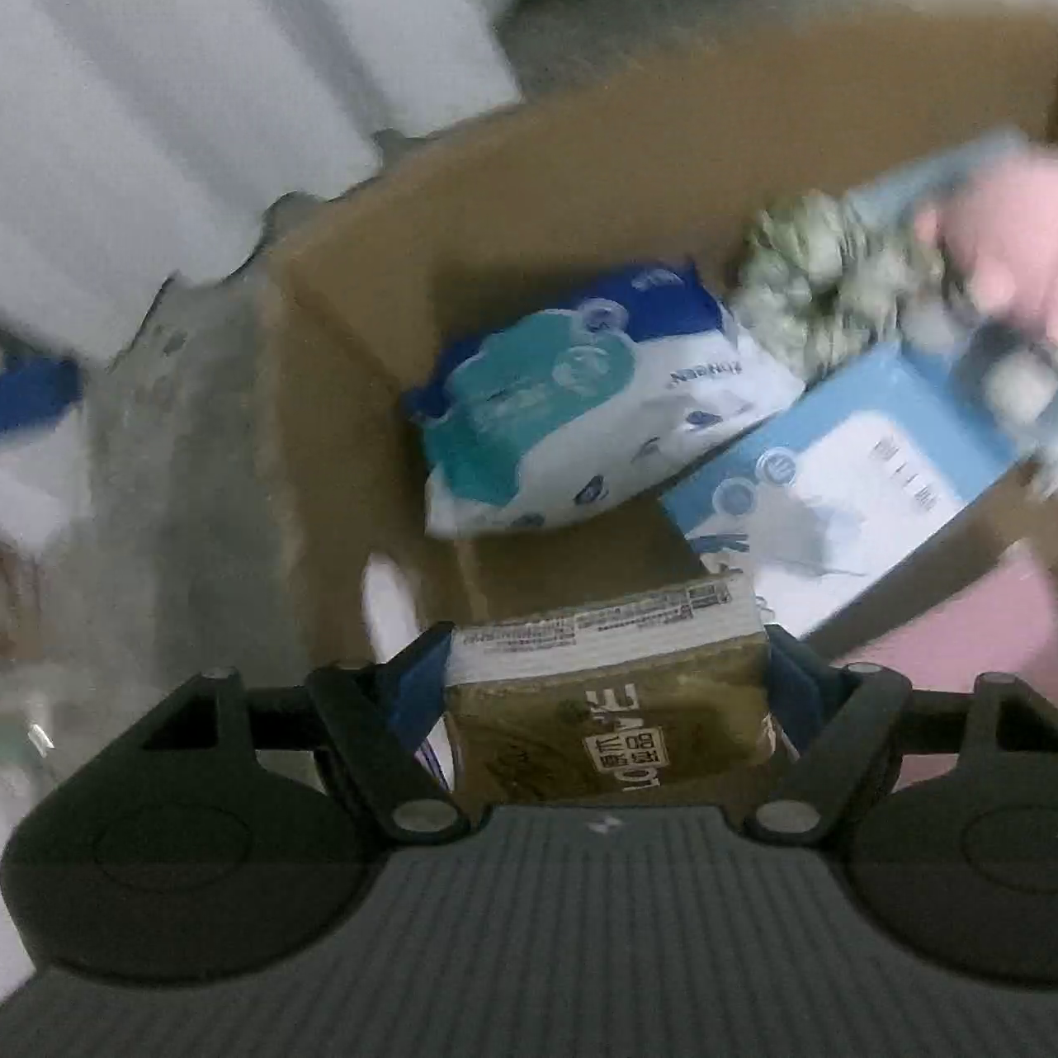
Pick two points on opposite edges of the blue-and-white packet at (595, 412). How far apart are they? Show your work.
Actual size: about 8.9 cm
Edges: (547, 308), (634, 497)
Apparent size = sqrt((634 - 547)^2 + (497 - 308)^2) = 208 px
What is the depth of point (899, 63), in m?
0.20
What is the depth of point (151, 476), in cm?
104.9
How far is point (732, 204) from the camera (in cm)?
25.3
